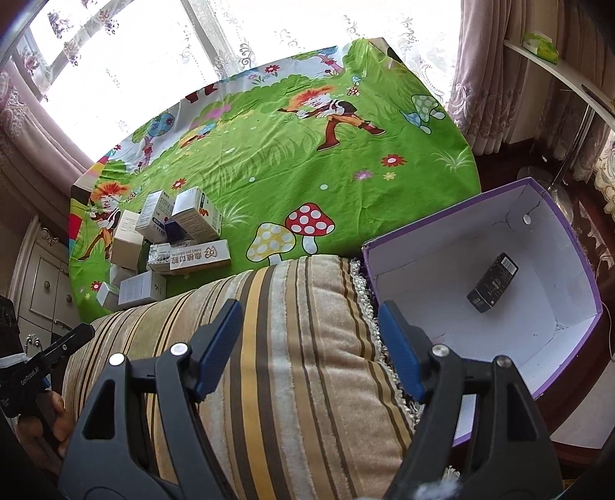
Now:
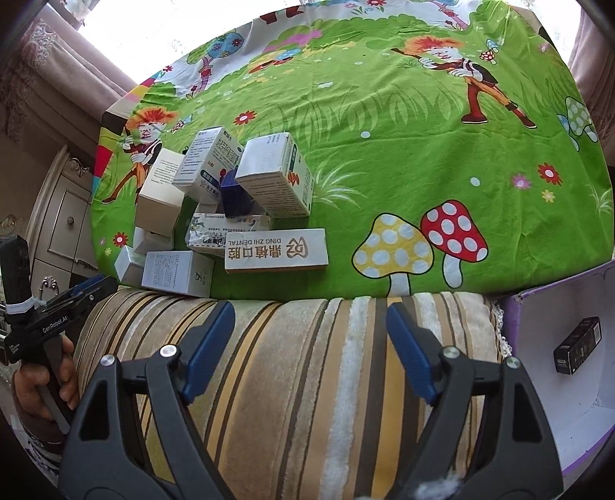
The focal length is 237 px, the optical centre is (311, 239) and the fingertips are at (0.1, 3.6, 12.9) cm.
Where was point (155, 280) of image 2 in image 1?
[128, 296]
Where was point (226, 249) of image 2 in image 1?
[170, 259]
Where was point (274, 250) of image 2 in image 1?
[197, 255]
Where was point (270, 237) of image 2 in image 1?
[195, 249]
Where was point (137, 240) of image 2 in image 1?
[112, 274]
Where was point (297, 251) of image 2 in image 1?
[211, 254]
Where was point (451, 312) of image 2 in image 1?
[299, 262]
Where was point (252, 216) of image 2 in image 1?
[185, 241]
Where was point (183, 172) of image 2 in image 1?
[141, 220]
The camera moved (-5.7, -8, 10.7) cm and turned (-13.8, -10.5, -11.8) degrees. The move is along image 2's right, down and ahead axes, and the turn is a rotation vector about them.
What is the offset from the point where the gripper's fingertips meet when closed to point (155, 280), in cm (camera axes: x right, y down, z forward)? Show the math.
In image 1: (128, 296)
Lens distortion: large, but it has little effect on this depth
With the camera's turn undone = (128, 296) rotated by (13.8, 10.5, 11.8) degrees = (189, 205)
Disparity in y = 205 − 280 = -75 px
Pixels from centre = 205 − 239 = -34 px
Depth = (focal length × move down − pixels from centre × move ahead) / disparity = (237 × (-8) − (-34) × 10.7) / (-75) = (-1896 − (-363.8)) / (-75) = -1532.2 / (-75) = 20.4 cm
Right of the camera ≈ -16.1 cm
Down from the camera ≈ 4.3 cm
Offset = (right, down, depth) − fingertips = (-16.1, 4.3, 20.4) − (0.1, 3.6, 12.9) = (-16.2, 0.7, 7.5) cm
If I closed now, would that point be between the fingertips? no
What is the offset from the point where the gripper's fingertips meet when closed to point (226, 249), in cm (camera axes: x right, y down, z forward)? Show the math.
In image 1: (170, 259)
Lens distortion: large, but it has little effect on this depth
With the camera's turn undone = (170, 259) rotated by (13.8, 10.5, 11.8) degrees = (226, 179)
Disparity in y = 179 − 249 = -70 px
Pixels from centre = 179 − 239 = -60 px
Depth = (focal length × move down − pixels from centre × move ahead) / disparity = (237 × (-8) − (-60) × 10.7) / (-70) = (-1896 − (-642)) / (-70) = -1254 / (-70) = 17.9 cm
Right of the camera ≈ -6.8 cm
Down from the camera ≈ 0.8 cm
Offset = (right, down, depth) − fingertips = (-6.8, 0.8, 17.9) − (0.1, 3.6, 12.9) = (-6.9, -2.8, 5.0) cm
If I closed now, would that point be between the fingertips? no
